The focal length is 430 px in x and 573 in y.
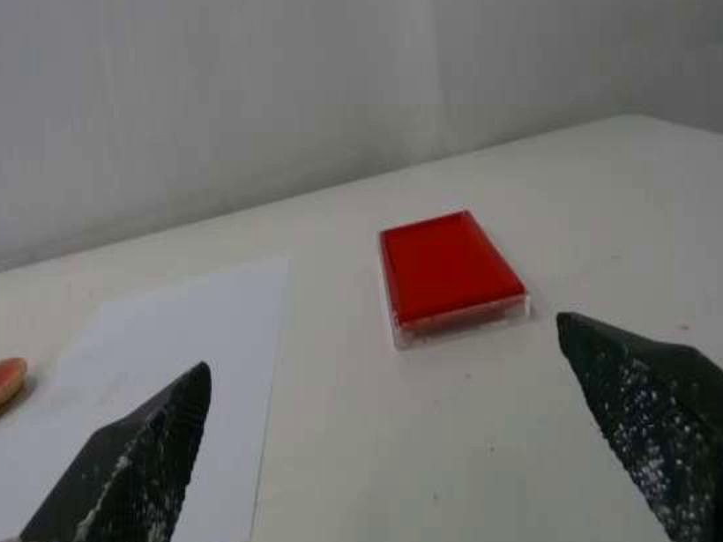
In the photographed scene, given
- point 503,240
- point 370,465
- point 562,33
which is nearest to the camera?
point 370,465

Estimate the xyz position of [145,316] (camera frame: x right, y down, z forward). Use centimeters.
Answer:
(-21.1, 3.4, 41.4)

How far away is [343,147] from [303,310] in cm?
31.9

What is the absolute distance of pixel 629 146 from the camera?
20.48 inches

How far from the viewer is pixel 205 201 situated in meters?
0.651

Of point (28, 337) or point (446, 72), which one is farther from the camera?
point (446, 72)

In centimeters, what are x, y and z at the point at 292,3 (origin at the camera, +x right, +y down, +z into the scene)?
(-9.2, -26.8, 57.2)

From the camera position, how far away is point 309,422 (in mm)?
253

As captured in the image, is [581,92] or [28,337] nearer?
[28,337]

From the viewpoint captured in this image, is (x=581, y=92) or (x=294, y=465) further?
(x=581, y=92)

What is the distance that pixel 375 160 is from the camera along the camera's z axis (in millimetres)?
642

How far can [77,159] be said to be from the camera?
631mm

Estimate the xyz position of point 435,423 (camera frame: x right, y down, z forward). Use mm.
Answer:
(40, 63, 233)

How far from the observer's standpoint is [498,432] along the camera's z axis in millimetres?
219

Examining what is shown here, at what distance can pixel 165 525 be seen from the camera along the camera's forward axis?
92mm

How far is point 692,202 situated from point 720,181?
0.168 ft

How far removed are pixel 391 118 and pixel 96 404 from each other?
1.515 ft

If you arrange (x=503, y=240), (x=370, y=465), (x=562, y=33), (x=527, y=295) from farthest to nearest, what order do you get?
(x=562, y=33)
(x=503, y=240)
(x=527, y=295)
(x=370, y=465)

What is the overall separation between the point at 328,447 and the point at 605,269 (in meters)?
0.230

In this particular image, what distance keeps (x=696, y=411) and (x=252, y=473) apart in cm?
20.3

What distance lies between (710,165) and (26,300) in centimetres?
77.7

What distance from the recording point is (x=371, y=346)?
302 mm

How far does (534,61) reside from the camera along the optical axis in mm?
603
